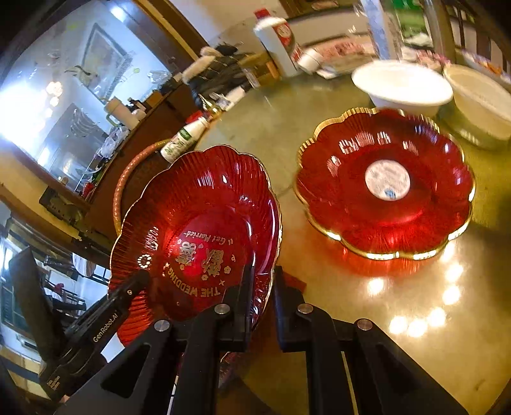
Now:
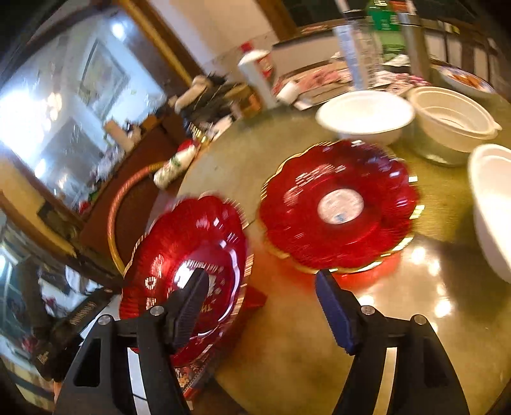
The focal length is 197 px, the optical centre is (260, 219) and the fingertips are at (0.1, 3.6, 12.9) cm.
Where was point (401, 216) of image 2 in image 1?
[456, 198]
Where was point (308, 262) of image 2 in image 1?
[358, 242]
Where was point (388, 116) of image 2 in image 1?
[426, 90]
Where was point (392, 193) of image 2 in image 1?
[444, 171]
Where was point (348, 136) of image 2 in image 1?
[390, 104]
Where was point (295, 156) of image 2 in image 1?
[334, 121]
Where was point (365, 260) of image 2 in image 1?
[423, 245]
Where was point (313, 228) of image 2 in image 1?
[360, 202]
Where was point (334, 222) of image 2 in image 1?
[383, 197]
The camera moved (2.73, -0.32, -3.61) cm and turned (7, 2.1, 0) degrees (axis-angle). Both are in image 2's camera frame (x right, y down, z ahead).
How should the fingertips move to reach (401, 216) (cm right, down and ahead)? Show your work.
Match in image 1: (456, 198)
Lens distortion: too large to triangulate
Estimated depth ≈ 13.6 cm
Right of the camera ≈ 11.9 cm
Down from the camera ≈ -0.2 cm
From the fingertips = (right, down, depth) − fingertips = (11.9, -0.2, 13.6) − (0.1, 3.6, 12.9) = (11.8, -3.8, 0.7) cm
Between the fingers? no
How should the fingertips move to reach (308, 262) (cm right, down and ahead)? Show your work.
Match in image 1: (358, 242)
Lens distortion: too large to triangulate
Estimated depth ≈ 15.2 cm
Right of the camera ≈ 3.9 cm
Down from the camera ≈ 3.4 cm
From the fingertips = (right, down, depth) − fingertips = (3.9, 3.4, 15.2) − (0.1, 3.6, 12.9) = (3.8, -0.2, 2.3) cm
Between the fingers? no
